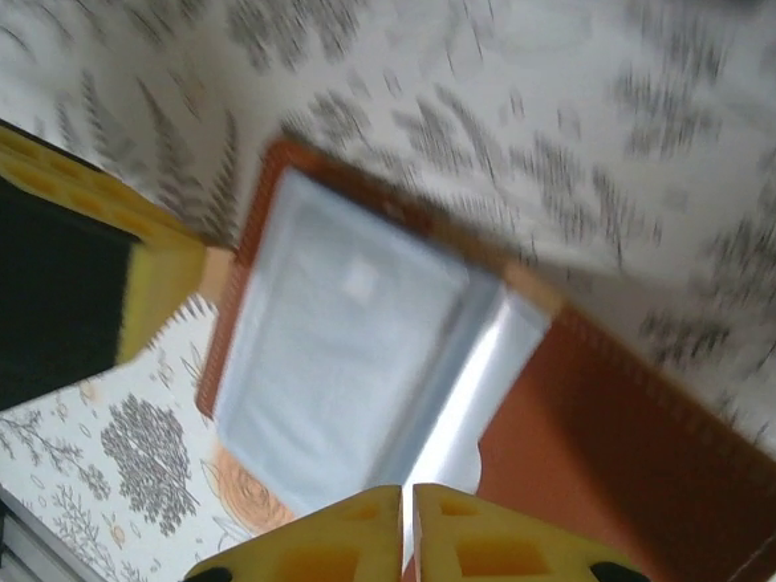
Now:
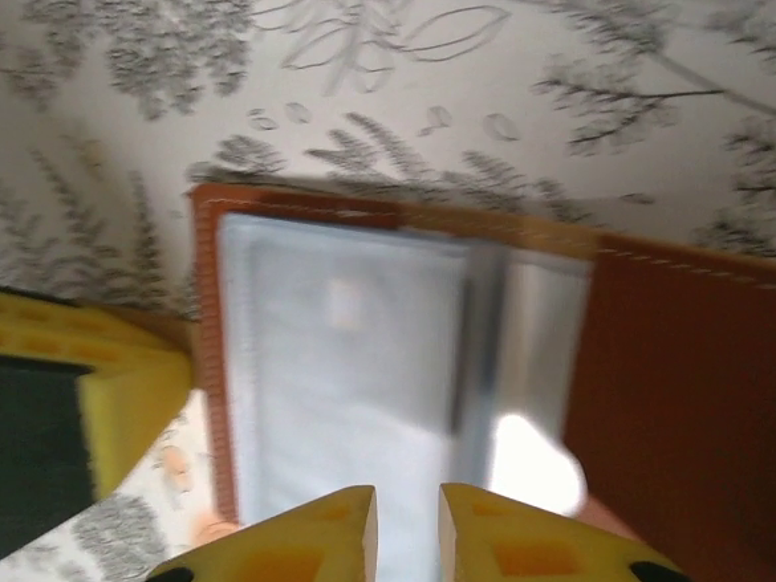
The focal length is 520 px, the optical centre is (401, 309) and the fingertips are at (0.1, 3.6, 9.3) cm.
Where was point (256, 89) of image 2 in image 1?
[356, 59]
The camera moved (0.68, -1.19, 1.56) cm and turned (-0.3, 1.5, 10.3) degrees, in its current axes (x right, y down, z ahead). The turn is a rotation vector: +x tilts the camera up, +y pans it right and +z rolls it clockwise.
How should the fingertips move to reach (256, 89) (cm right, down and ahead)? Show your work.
Match in image 1: (356, 59)
Lens distortion: small
With the camera's turn undone = (356, 59) rotated by (0.3, -1.5, -10.3) degrees = (298, 68)
Disparity in x = 298 - 256 = 42 px
Pixels from centre = 298 - 401 = -103 px
Depth = (focal length * move right - pixels from centre * move ahead) / disparity = (520 * 0.68 - (-103) * 1.56) / 42 = (353.6 - (-160.68)) / 42 = 514.28 / 42 = 12.2 cm
Right of the camera = (x - centre x) * depth / focal length = (256 - 401) * 12.2 / 520 = -3.4 cm
Down from the camera = (y - centre y) * depth / focal length = (89 - 309) * 12.2 / 520 = -5.2 cm
Offset = (right, down, depth) - fingertips = (-3.4, -5.2, 12.2) - (0.1, 3.6, 9.3) = (-3.5, -8.8, 2.9) cm
Between the fingers? no
